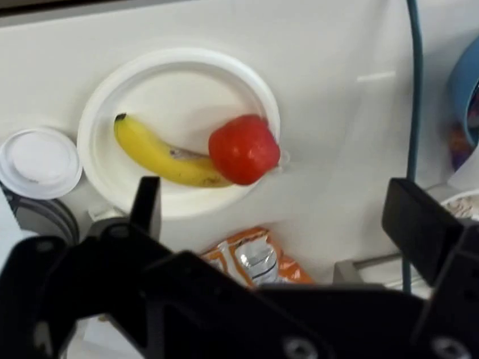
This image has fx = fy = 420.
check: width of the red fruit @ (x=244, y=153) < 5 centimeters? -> no
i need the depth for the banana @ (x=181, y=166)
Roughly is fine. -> 46 centimeters
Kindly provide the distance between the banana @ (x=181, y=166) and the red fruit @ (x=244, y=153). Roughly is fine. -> 8 centimeters
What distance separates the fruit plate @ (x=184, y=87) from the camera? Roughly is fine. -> 45 centimeters
